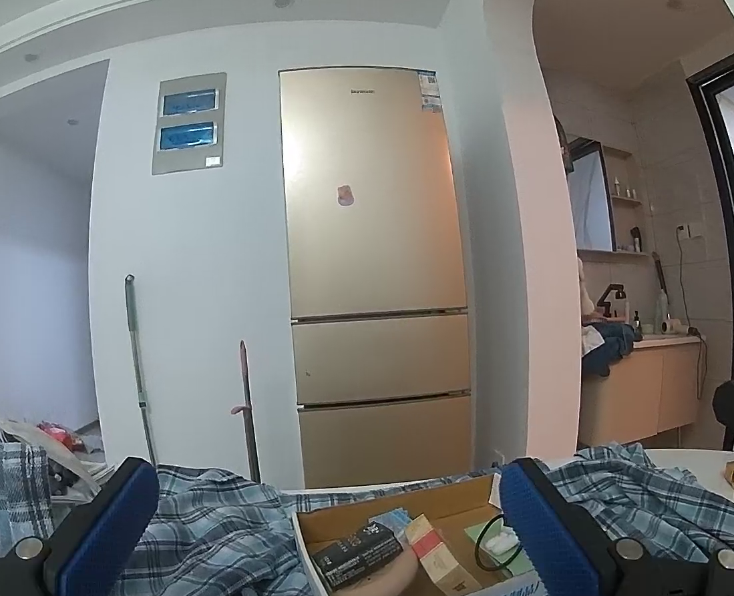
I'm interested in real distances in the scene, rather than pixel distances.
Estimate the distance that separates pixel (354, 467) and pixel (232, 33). 6.6 feet.
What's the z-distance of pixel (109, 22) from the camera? 4.5 feet.
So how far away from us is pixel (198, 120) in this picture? 5.3 feet.
